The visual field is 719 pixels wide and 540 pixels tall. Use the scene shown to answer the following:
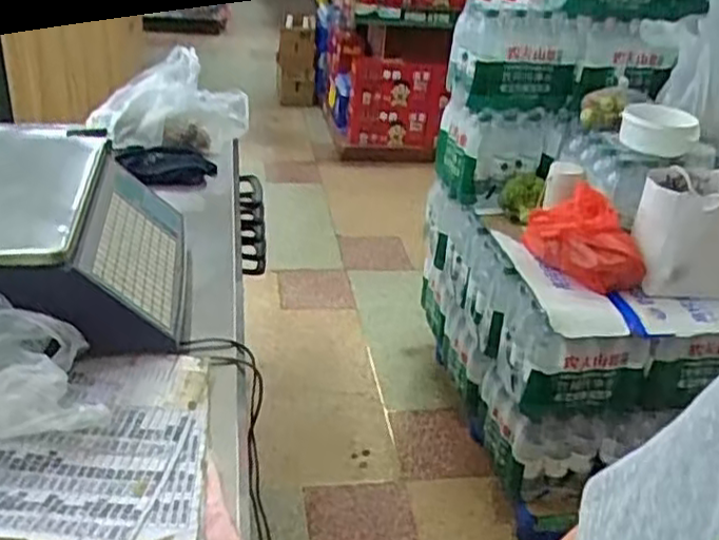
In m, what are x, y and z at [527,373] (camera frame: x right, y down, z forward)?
(0.319, 0.197, 1.401)

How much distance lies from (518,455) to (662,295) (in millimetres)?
441

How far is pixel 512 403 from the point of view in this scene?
1484 millimetres

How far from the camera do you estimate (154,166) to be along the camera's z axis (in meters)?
1.30

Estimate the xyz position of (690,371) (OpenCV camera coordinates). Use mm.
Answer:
(659, 203, 1473)

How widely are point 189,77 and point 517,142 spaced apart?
735mm

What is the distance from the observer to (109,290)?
816 mm

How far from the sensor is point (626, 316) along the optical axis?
136.7cm

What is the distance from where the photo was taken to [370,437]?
6.435ft

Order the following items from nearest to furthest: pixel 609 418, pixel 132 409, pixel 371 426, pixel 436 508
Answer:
pixel 132 409 < pixel 609 418 < pixel 436 508 < pixel 371 426

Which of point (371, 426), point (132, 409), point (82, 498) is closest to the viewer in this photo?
point (82, 498)

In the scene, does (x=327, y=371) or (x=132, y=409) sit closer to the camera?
(x=132, y=409)

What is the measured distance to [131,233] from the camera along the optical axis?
3.124 feet

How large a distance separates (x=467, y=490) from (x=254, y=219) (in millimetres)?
850

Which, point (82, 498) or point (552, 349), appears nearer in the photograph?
point (82, 498)

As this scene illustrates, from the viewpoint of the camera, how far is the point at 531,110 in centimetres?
156.8

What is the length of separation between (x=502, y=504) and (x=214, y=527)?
1239 millimetres

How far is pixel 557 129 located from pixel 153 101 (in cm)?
83.8

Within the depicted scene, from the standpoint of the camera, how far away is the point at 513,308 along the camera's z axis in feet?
4.84

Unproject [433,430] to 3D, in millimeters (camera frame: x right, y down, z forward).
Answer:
(199, 431, 1980)

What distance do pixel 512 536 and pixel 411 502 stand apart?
24.5cm

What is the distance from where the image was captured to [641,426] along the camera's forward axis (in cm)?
159.1

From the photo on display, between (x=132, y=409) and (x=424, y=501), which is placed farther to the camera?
(x=424, y=501)
